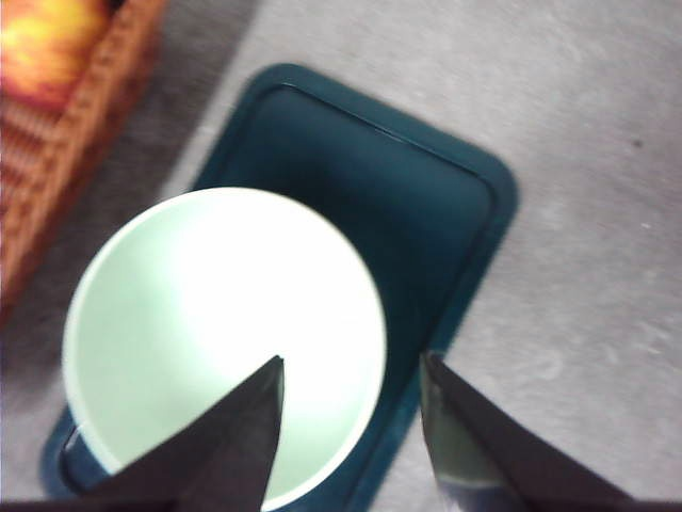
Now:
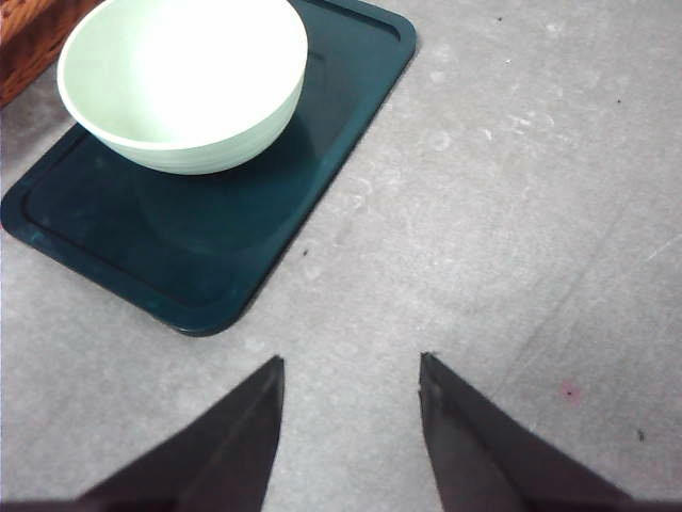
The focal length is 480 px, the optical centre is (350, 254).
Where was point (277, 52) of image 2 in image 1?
[337, 296]
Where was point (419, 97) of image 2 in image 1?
[520, 291]
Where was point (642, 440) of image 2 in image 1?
out of view
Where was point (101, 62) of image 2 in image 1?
[113, 335]
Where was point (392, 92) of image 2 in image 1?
[484, 281]
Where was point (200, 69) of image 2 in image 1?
[236, 281]
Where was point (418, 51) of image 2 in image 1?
[518, 209]
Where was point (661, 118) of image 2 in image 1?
out of view
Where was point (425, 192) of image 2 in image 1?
hidden
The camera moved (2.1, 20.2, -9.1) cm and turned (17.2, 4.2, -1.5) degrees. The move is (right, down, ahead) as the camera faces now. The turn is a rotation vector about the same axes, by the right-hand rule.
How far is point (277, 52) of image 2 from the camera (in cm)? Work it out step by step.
Same point in image 1: (337, 296)
Lens distortion: small
With the camera's turn undone = (337, 296) rotated by (-17.2, -4.2, 1.5) degrees = (296, 450)
Parallax in y = 450 - 52 = 398 px
Pixels from centre = 450 - 254 = 196 px
Depth = (focal length · move down - pixels from centre · move ahead) / parallax = (480 · 20.2 - 196 · (-9.1)) / 398 = (9696 - (-1783.6)) / 398 = 11479.6 / 398 = 28.8 cm
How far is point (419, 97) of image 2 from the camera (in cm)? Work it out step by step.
Same point in image 1: (520, 291)
Lens distortion: small
With the camera's turn undone = (520, 291) rotated by (-17.2, -4.2, 1.5) degrees = (489, 446)
Parallax in y = 446 - 97 = 349 px
Pixels from centre = 446 - 254 = 192 px
Depth = (focal length · move down - pixels from centre · move ahead) / parallax = (480 · 20.2 - 192 · (-9.1)) / 349 = (9696 - (-1747.2)) / 349 = 11443.2 / 349 = 32.8 cm
